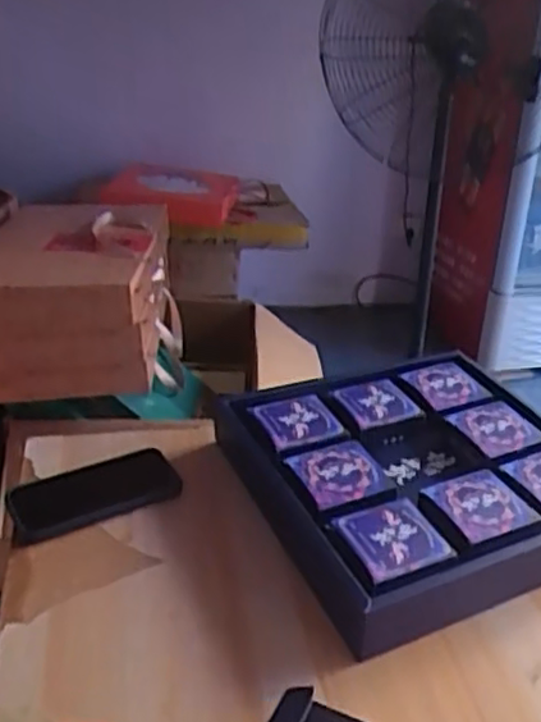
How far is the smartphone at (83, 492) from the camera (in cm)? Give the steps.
Edges: (11, 520), (176, 470)
Actual span across the line of sight ≈ 17.2 cm
Apparent span = sqrt((176 - 11)^2 + (520 - 470)^2) = 172 px
Focal length ≈ 780 px
Depth = focal length * actual span / apparent span = 780 * 17.2 / 172 = 78.0 cm
